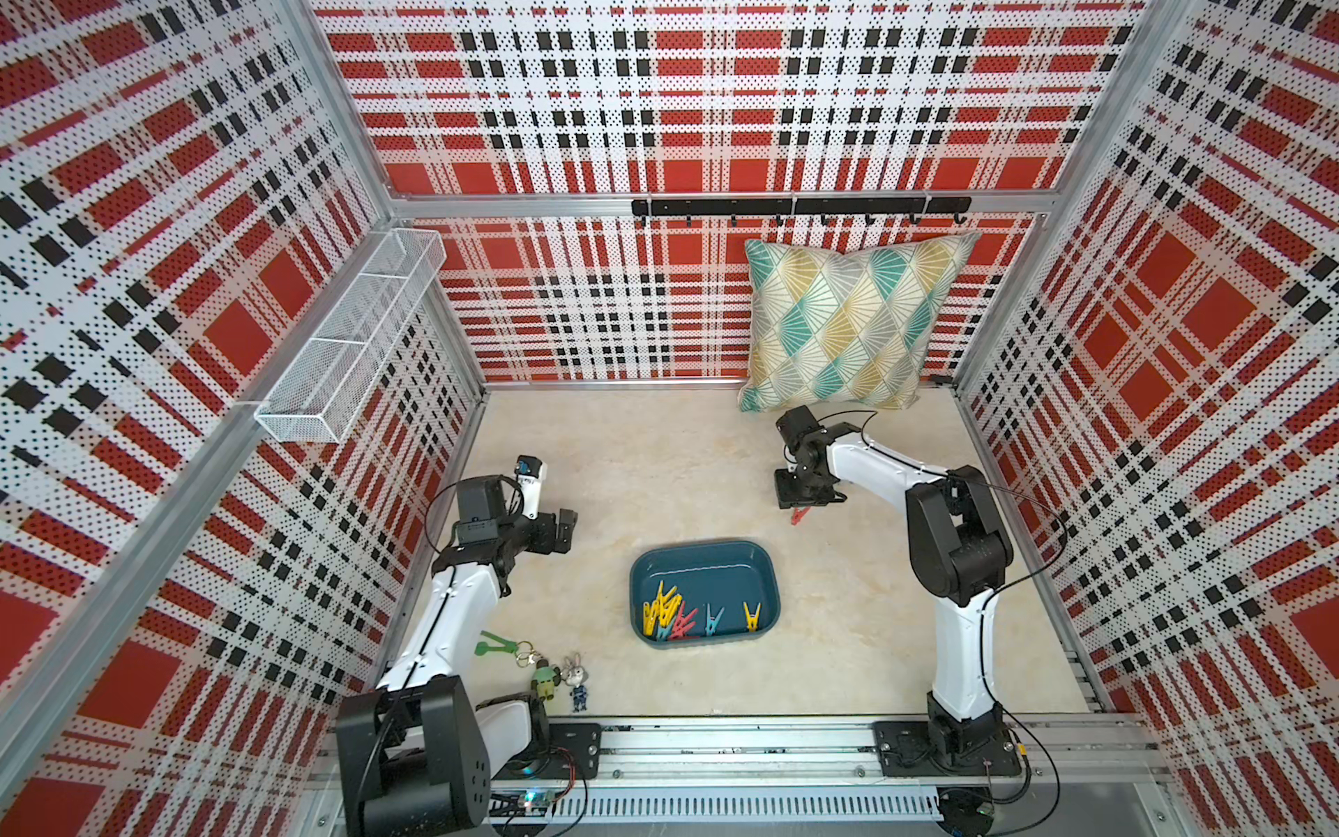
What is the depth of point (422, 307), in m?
1.055
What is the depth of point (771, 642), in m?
0.856
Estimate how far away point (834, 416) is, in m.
0.947
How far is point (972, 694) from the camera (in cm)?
62.5
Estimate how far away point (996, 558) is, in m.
0.564
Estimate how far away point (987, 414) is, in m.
1.194
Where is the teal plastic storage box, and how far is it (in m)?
(743, 570), 0.933 m
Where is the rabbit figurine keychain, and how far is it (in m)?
(575, 676), 0.797 m
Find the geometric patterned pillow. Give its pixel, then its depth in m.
(851, 327), 0.956 m
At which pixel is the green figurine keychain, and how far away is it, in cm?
(548, 676), 80.7 cm
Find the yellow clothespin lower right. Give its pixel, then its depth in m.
(752, 619), 0.866 m
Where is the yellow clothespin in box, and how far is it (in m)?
(662, 609), 0.867 m
